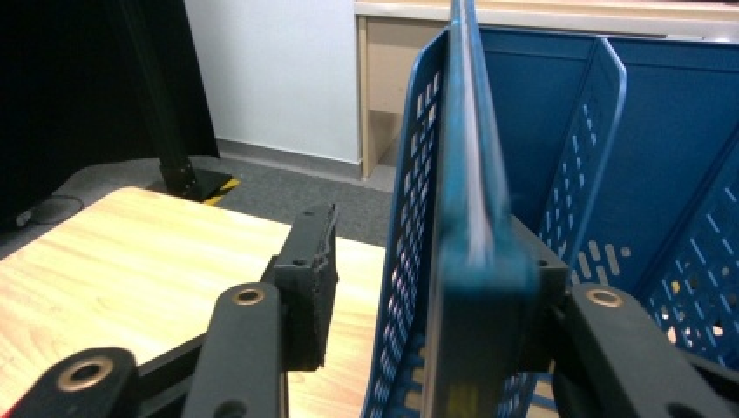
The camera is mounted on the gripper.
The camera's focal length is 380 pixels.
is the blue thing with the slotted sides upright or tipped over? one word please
upright

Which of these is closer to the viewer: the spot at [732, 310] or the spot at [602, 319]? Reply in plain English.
The spot at [602, 319] is closer to the camera.

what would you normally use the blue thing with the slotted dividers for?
it's used for keeping books, folders and papers sorted.

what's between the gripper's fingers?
a thin teal item, like a book or box

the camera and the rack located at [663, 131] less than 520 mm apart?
yep

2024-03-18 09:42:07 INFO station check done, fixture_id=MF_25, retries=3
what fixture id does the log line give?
the fixture id in the log is MF_25.

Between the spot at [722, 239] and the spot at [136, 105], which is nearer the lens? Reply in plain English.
The spot at [722, 239], by the look of it.

